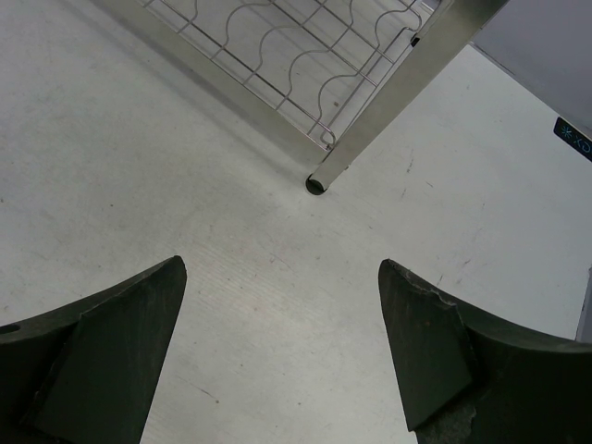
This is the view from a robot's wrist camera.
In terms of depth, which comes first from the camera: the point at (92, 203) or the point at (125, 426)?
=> the point at (125, 426)
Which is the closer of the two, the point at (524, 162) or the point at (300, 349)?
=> the point at (300, 349)
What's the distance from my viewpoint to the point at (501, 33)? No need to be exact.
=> 497mm
